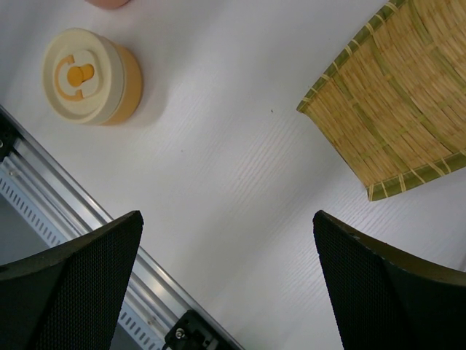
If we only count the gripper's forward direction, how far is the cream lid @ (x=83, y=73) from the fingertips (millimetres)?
241 mm in the pointing direction.
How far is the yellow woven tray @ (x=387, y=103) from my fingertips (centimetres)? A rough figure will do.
roughly 23 cm
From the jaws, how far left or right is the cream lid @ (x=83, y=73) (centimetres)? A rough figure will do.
Should be 18 cm left.
